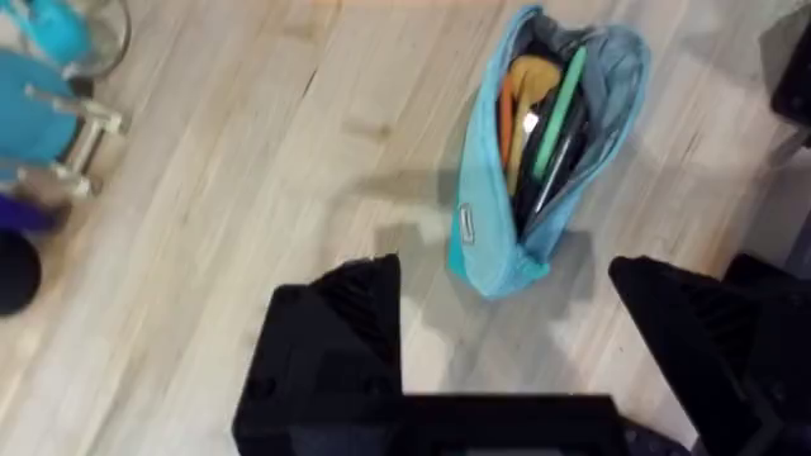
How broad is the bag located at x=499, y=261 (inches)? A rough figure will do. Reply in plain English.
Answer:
A gripper closing on the bag located at x=499, y=261 needs an opening of about 4 in.
